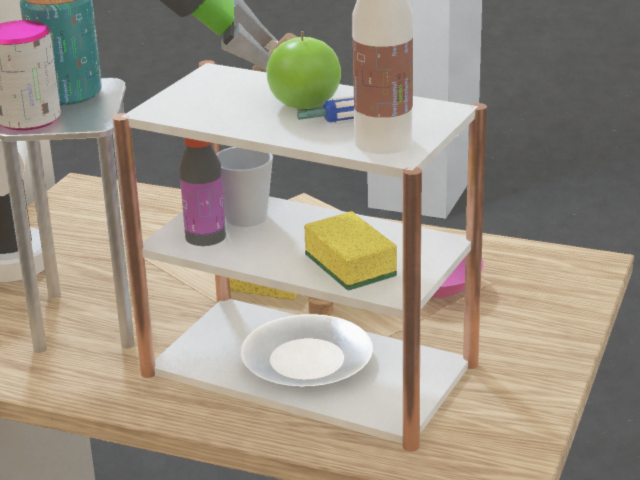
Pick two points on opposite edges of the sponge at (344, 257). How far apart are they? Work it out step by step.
Physical span ≈ 7.5 cm
Edge pixels: (330, 275), (370, 225)
Span in the image = √((370 − 330)² + (275 − 225)²) = 64 px
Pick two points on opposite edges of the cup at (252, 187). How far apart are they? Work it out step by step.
Physical span ≈ 5.4 cm
Edge pixels: (223, 187), (269, 187)
Span in the image = 269 − 223 = 46 px
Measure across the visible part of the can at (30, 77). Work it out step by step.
Physical span ≈ 12.4 cm
Edge pixels: (30, 20), (30, 129)
Span in the image = 129 − 20 = 109 px
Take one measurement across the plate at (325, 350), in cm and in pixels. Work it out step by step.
Physical span ≈ 15.8 cm
Edge pixels: (241, 350), (372, 350)
Span in the image = 372 − 241 = 131 px
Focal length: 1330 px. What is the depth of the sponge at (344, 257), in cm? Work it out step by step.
Depth = focal length × physical span ÷ span in the image = 1330 × 7.5 ÷ 64 = 155.9 cm
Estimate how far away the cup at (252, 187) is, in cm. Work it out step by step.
Depth = focal length × physical span ÷ span in the image = 1330 × 5.4 ÷ 46 = 156.1 cm
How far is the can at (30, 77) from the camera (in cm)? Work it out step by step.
Depth = focal length × physical span ÷ span in the image = 1330 × 12.4 ÷ 109 = 151.3 cm
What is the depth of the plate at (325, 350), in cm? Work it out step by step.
Depth = focal length × physical span ÷ span in the image = 1330 × 15.8 ÷ 131 = 160.4 cm
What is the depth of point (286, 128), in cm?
142.0
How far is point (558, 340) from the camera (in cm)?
166.2
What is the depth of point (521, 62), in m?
4.517
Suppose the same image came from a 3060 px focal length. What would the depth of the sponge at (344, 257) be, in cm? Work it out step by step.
Depth = focal length × physical span ÷ span in the image = 3060 × 7.5 ÷ 64 = 358.6 cm
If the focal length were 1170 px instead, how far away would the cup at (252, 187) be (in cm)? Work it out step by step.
Depth = focal length × physical span ÷ span in the image = 1170 × 5.4 ÷ 46 = 137.3 cm
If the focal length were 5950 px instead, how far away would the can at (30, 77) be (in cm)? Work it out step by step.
Depth = focal length × physical span ÷ span in the image = 5950 × 12.4 ÷ 109 = 676.9 cm
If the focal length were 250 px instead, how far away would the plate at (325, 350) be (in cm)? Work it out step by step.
Depth = focal length × physical span ÷ span in the image = 250 × 15.8 ÷ 131 = 30.2 cm
